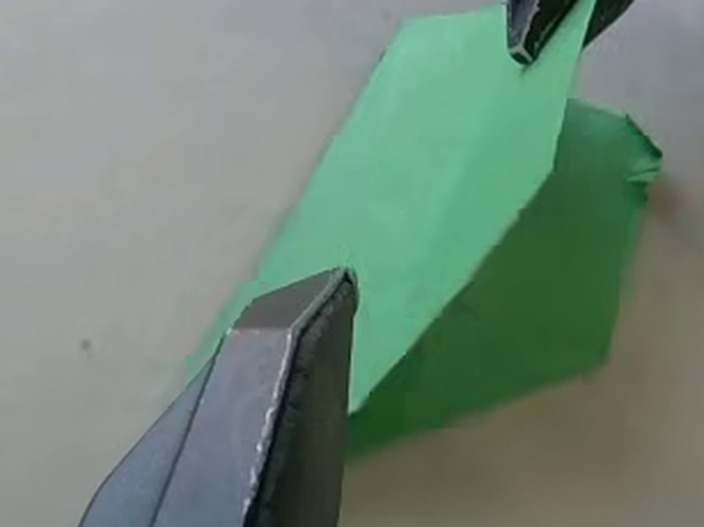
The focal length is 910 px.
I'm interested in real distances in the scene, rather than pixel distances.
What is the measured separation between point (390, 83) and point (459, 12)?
31mm

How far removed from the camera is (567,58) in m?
0.17

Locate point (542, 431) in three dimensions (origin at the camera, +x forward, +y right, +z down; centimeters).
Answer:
(16.3, 3.5, 3.1)

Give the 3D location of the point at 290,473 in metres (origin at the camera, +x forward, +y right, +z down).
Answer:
(0.069, -0.004, 0.016)

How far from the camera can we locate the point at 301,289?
3.57 inches

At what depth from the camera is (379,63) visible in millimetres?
211

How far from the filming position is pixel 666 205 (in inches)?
7.87

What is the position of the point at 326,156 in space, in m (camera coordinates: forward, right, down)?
(0.198, -0.005, -0.023)

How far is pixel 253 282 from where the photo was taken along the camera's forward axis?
6.87 inches

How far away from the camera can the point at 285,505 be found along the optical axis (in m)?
0.07

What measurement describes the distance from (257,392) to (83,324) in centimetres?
10.2

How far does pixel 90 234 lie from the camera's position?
0.583 feet

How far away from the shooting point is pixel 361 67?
0.21 metres

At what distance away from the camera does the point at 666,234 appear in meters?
0.19
